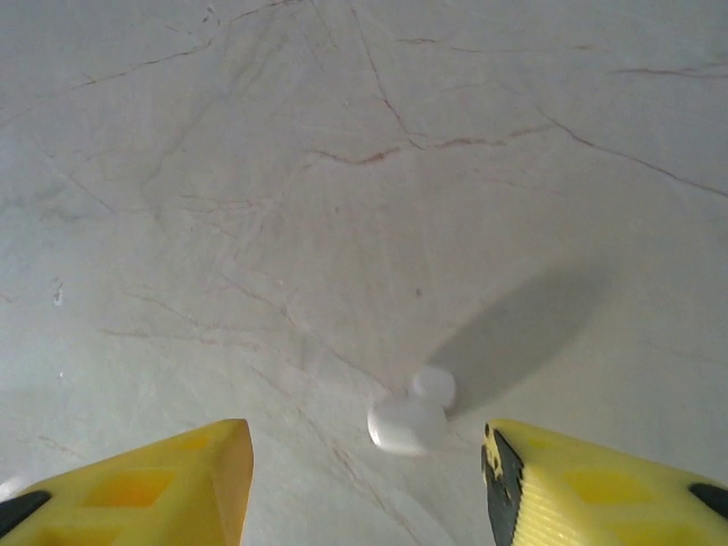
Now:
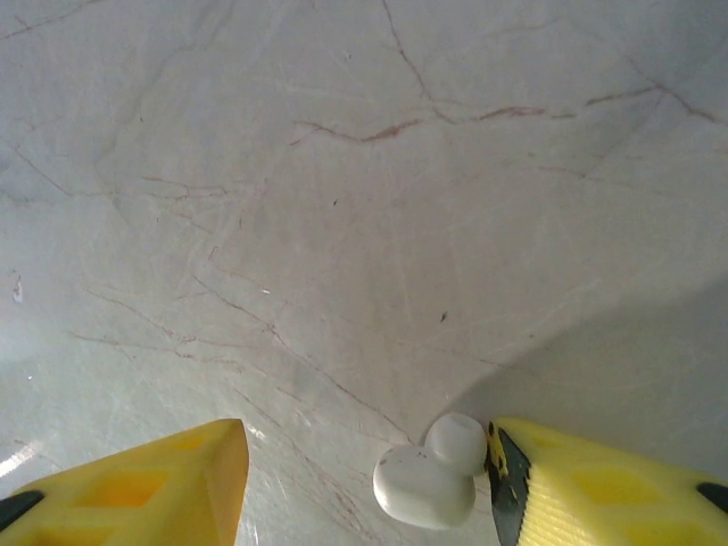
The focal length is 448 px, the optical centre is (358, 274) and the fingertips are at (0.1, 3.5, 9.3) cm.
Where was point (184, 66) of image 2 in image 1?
[221, 111]
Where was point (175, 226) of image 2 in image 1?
[206, 234]
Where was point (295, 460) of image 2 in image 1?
[300, 424]
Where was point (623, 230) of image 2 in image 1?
[540, 220]
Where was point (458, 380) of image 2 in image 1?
[430, 341]
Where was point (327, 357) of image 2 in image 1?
[328, 332]
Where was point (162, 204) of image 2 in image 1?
[196, 216]
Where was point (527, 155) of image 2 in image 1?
[474, 171]
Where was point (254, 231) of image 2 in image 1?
[272, 234]
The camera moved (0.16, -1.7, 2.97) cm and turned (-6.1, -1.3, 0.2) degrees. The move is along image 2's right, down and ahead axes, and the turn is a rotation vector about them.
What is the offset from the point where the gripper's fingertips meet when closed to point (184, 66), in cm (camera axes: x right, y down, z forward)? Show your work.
Match in image 1: (221, 111)
Lens distortion: small
With the camera's turn undone = (221, 111) rotated by (6.1, 1.3, -0.2) degrees = (225, 56)
Parallax in x = 225 - 184 = 41 px
Pixels from centre = 225 - 358 = -133 px
Depth = (focal length * move right - pixels from centre * move ahead) / parallax = (448 * 0.16 - (-133) * 2.97) / 41 = (71.68 - (-395.01)) / 41 = 466.69 / 41 = 11.4 cm
Right of the camera = (x - centre x) * depth / focal length = (184 - 358) * 11.4 / 448 = -4.4 cm
Down from the camera = (y - centre y) * depth / focal length = (66 - 274) * 11.4 / 448 = -5.3 cm
Offset = (right, down, depth) - fingertips = (-4.4, -5.3, 11.4) - (0.1, 3.5, 9.3) = (-4.5, -8.8, 2.1) cm
Would the fingertips close on that exact spot? no
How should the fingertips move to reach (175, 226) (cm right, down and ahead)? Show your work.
Match in image 1: (206, 234)
Lens distortion: small
With the camera's turn undone = (206, 234) rotated by (6.1, 1.3, -0.2) degrees = (215, 186)
Parallax in x = 215 - 175 = 40 px
Pixels from centre = 215 - 358 = -143 px
Depth = (focal length * move right - pixels from centre * move ahead) / parallax = (448 * 0.16 - (-143) * 2.97) / 40 = (71.68 - (-424.71)) / 40 = 496.39 / 40 = 12.4 cm
Right of the camera = (x - centre x) * depth / focal length = (175 - 358) * 12.4 / 448 = -5.1 cm
Down from the camera = (y - centre y) * depth / focal length = (226 - 274) * 12.4 / 448 = -1.3 cm
Offset = (right, down, depth) - fingertips = (-5.1, -1.3, 12.4) - (0.1, 3.5, 9.3) = (-5.2, -4.8, 3.1) cm
Would the fingertips close on that exact spot? no
